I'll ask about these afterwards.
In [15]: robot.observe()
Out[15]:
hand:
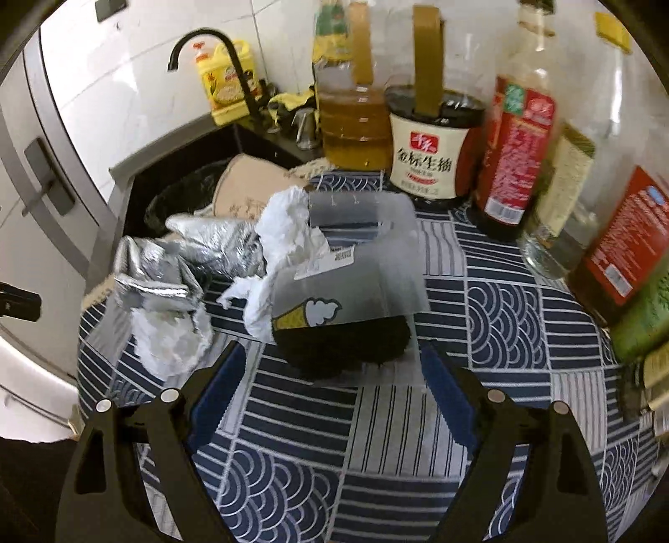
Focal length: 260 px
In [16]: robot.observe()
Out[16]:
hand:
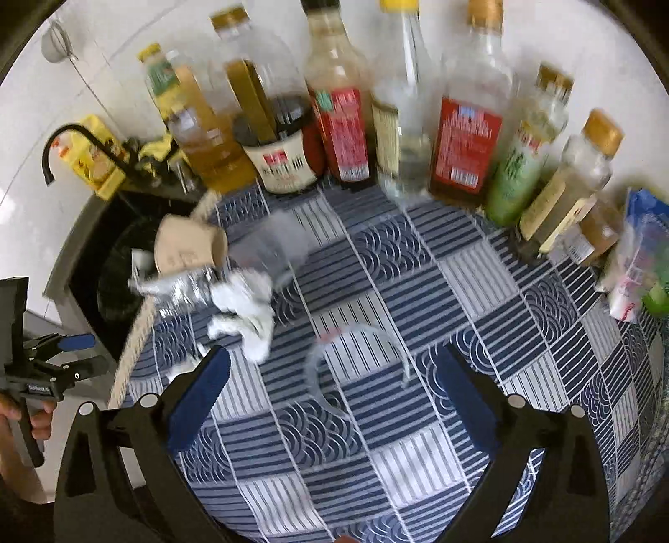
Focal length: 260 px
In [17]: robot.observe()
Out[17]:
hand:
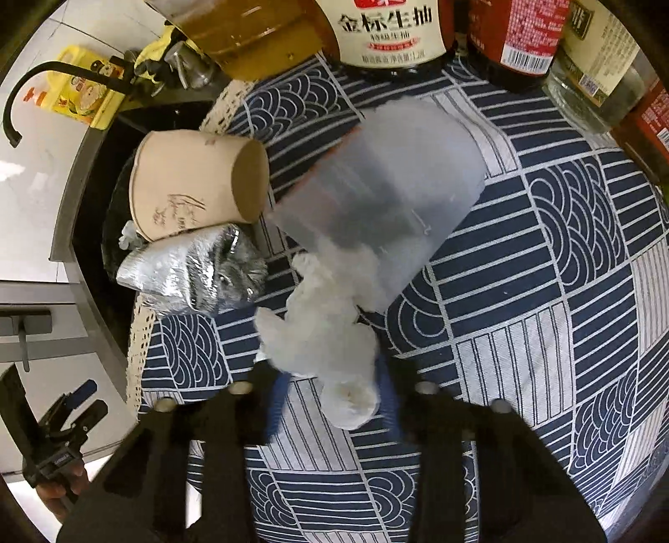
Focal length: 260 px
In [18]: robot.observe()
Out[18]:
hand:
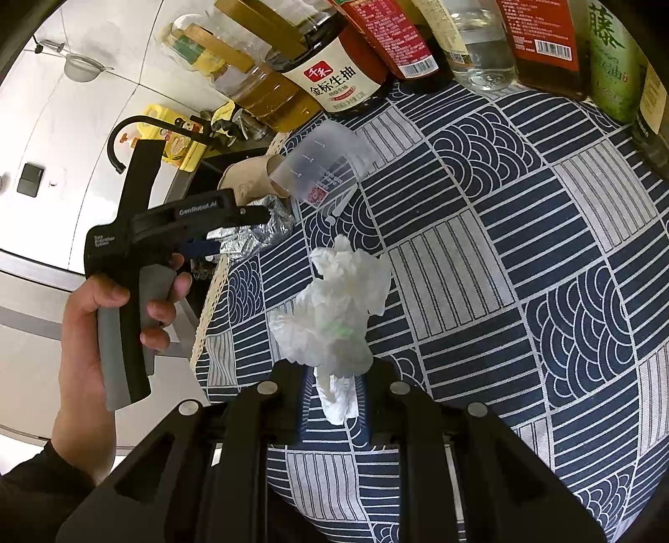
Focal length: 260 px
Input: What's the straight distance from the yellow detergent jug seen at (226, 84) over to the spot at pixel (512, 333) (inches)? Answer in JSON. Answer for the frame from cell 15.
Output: {"result_in": 29.1}
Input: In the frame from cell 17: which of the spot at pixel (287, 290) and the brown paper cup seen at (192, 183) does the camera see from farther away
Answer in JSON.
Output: {"result": "spot at pixel (287, 290)"}
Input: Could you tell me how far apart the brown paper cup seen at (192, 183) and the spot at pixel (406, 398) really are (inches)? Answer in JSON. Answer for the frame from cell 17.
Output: {"result_in": 5.6}
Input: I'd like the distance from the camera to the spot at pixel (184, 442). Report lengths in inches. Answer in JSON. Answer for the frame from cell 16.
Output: {"result_in": 2.4}
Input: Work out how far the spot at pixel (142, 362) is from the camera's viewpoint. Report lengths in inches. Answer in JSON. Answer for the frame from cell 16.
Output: {"result_in": 10.7}
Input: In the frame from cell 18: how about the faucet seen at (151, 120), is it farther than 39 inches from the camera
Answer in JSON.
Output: {"result": false}
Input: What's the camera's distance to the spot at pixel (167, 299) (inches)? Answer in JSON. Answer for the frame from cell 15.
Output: {"result_in": 5.9}
